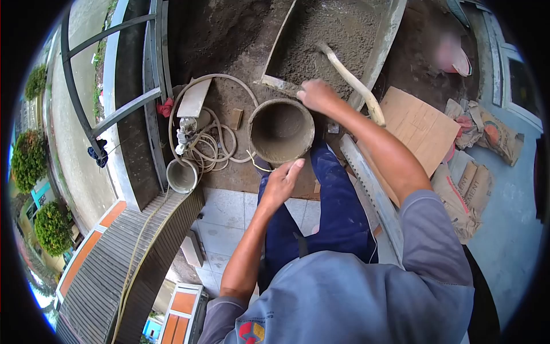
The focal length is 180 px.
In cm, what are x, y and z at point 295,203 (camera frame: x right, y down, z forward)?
(12.6, 19.2, 138.8)

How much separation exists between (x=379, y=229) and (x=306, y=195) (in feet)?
2.06

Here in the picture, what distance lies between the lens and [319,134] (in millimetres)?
1007

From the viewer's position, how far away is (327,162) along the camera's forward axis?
30.99 inches

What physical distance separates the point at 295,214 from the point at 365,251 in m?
1.00

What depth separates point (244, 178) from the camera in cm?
127.7

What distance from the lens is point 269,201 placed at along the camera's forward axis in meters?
0.41

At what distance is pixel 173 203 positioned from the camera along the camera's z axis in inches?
40.15

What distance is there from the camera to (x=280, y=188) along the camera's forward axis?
1.323 ft

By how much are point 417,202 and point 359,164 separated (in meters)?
0.71

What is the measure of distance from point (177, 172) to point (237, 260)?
1.09m

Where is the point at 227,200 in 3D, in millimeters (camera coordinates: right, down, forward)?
(-429, 178, 1410)

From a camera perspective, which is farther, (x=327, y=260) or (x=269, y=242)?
(x=269, y=242)

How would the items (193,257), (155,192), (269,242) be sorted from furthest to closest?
(193,257) → (155,192) → (269,242)

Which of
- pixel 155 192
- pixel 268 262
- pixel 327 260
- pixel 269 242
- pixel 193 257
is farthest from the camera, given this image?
pixel 193 257

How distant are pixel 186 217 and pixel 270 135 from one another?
83.1cm

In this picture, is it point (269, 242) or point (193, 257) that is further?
point (193, 257)

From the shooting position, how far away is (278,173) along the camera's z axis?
1.404 ft

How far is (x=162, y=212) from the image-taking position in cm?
94.2

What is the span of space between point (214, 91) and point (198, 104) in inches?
7.69

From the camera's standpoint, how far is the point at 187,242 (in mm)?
1598

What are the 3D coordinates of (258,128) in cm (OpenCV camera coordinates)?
(-10.9, -26.3, 88.7)
